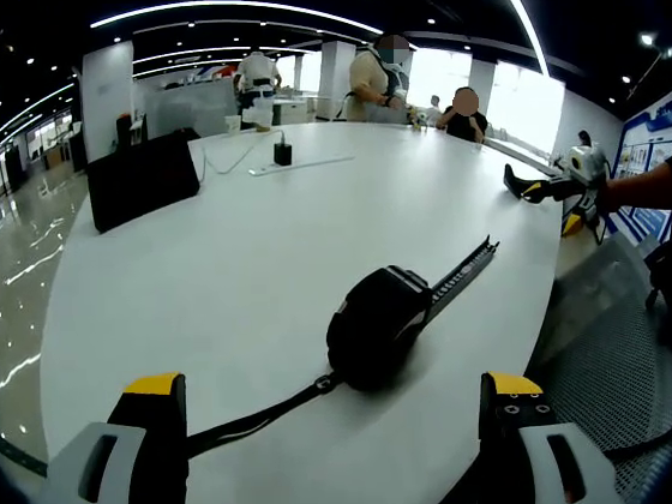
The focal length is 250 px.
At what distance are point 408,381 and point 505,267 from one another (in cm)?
27.2

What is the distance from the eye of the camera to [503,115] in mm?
3844

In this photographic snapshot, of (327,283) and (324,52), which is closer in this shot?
(327,283)

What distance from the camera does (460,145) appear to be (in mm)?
1312

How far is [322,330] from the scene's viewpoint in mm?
233

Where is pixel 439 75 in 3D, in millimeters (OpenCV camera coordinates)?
(2340, -4090, 4430)

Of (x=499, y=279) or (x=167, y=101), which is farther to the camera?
(x=167, y=101)

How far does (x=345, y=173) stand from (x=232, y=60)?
20.605 feet

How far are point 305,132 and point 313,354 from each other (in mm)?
1000

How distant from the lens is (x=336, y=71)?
493.7 centimetres

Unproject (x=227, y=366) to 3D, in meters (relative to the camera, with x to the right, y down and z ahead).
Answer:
(-0.095, 0.098, 0.189)

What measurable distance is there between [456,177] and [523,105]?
508.8 cm

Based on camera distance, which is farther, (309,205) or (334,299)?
(309,205)

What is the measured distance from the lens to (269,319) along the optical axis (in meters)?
0.237

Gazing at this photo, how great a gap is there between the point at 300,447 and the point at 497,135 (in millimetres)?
5804

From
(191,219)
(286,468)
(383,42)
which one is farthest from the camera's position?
(383,42)

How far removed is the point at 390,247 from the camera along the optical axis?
35.3 cm

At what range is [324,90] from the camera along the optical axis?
530.5cm

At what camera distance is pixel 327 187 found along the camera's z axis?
510mm

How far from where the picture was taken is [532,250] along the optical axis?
1.308 feet

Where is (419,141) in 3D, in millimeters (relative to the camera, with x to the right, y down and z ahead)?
(423, -573, 1167)

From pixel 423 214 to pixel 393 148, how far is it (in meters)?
0.553

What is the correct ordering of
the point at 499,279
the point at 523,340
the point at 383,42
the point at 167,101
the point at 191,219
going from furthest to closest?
the point at 383,42 > the point at 167,101 > the point at 191,219 > the point at 499,279 > the point at 523,340
